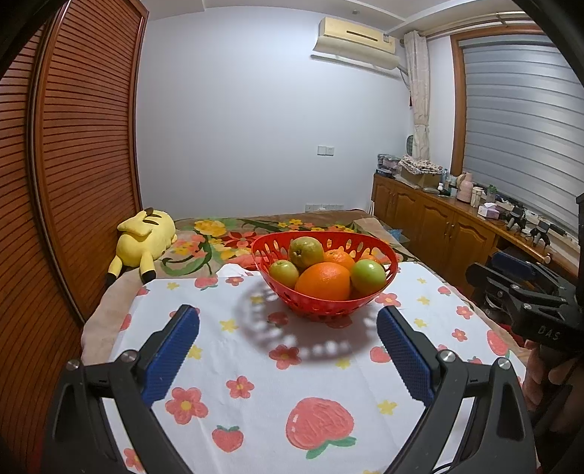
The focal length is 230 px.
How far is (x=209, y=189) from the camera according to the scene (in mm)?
2083

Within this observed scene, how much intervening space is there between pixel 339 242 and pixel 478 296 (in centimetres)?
143.3

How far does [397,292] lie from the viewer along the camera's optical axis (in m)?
0.445

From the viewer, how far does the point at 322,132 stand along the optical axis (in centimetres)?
209.0

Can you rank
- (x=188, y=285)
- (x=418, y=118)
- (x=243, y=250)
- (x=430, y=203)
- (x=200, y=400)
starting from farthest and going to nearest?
(x=418, y=118)
(x=430, y=203)
(x=243, y=250)
(x=188, y=285)
(x=200, y=400)

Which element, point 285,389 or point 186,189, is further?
point 186,189

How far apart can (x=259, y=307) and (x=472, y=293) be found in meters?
1.526

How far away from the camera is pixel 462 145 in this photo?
61.18 inches

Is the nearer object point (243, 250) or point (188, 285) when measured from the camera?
point (188, 285)

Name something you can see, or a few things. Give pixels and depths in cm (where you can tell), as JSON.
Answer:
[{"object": "red plastic basket", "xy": [313, 310], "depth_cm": 31.1}, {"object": "yellow-green pear", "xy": [305, 252], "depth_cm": 36.6}, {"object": "yellow plush toy", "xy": [145, 239], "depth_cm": 84.6}, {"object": "floral white cloth", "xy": [253, 387], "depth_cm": 24.4}, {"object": "brown slatted wardrobe", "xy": [66, 162]}]

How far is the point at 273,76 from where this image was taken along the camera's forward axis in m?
1.758

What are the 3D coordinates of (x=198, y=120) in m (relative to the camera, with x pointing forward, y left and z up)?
(1.785, 0.850, 1.073)

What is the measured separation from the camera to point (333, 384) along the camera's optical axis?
253mm

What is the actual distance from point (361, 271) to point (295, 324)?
0.137 meters

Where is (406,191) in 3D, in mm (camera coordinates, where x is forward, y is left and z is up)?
(1860, -1033, 415)

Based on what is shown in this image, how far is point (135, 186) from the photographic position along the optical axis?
1019 millimetres

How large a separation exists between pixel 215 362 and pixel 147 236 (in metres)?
0.809

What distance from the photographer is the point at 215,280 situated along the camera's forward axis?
45.1 centimetres
